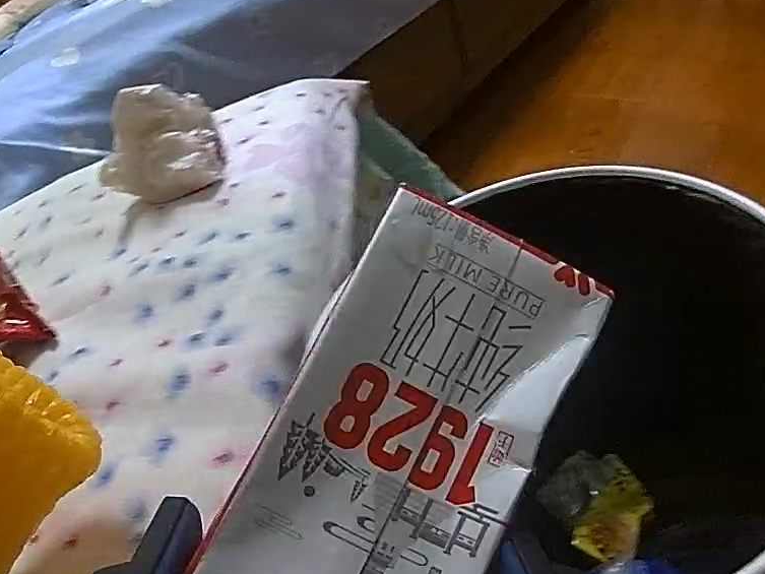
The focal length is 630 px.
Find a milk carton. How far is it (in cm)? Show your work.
Location: (403, 435)
Endpoints: (295, 389), (516, 499)
Span in pixels = sqrt((516 - 295)^2 + (499 - 389)^2) = 247 px
Real span ≈ 3.6 cm
Distance from the camera = focal length * real span / span in pixels = 630 * 3.6 / 247 = 9.2 cm
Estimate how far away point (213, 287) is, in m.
0.257
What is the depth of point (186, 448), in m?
0.204
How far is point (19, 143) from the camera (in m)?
0.597
